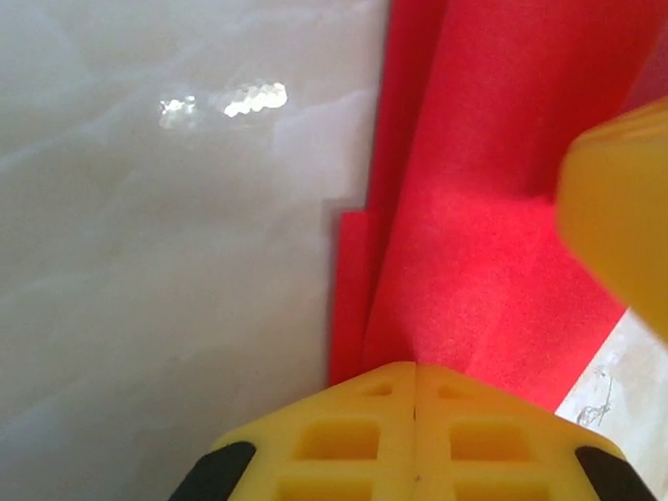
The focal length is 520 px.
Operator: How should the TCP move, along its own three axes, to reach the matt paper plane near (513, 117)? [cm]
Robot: right by 1.8 cm; up by 4.4 cm; forward by 2.3 cm
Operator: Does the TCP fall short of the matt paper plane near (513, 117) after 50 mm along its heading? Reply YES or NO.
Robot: NO
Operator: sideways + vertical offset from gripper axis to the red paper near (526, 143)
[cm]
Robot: right by 2.1 cm; up by 3.9 cm
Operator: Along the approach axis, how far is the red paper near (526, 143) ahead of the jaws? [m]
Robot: about 0.023 m
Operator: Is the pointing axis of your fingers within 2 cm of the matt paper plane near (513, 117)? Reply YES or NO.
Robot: NO
